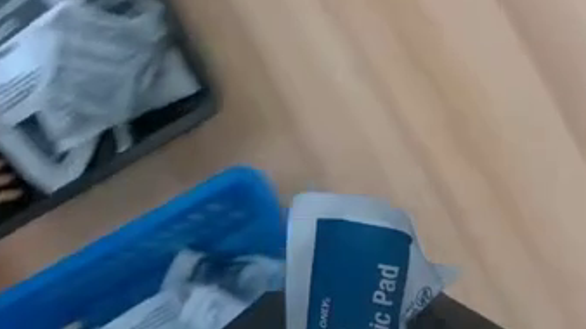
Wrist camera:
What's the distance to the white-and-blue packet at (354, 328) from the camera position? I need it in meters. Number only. 0.102
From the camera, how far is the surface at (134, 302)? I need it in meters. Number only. 0.224
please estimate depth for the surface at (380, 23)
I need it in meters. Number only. 0.220
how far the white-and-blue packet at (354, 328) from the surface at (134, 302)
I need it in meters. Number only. 0.145
